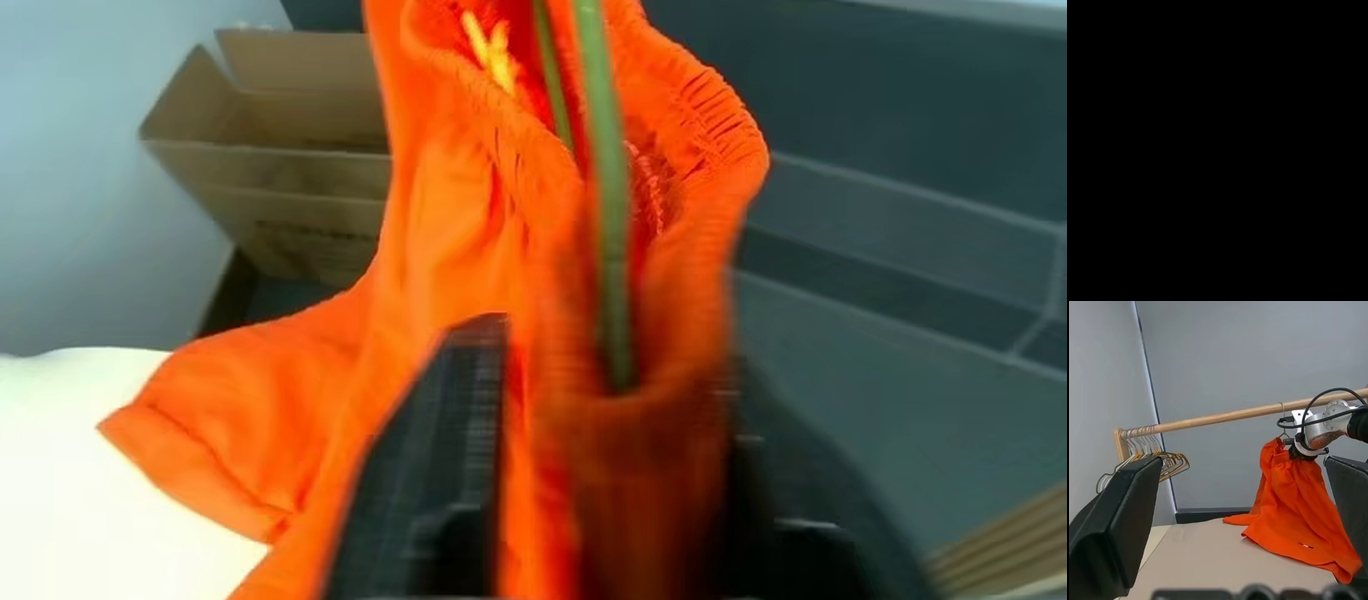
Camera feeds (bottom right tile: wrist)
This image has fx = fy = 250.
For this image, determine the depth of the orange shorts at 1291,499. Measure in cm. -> roughly 61.2 centimeters
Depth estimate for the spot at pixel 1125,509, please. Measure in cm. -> roughly 6.7 centimeters
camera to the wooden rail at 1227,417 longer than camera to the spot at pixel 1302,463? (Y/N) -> Y
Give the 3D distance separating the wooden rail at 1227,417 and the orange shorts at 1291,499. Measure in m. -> roughly 0.285 meters
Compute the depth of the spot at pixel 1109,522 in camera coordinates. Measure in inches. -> roughly 2.4 inches
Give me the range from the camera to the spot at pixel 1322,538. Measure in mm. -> roughly 518 millimeters
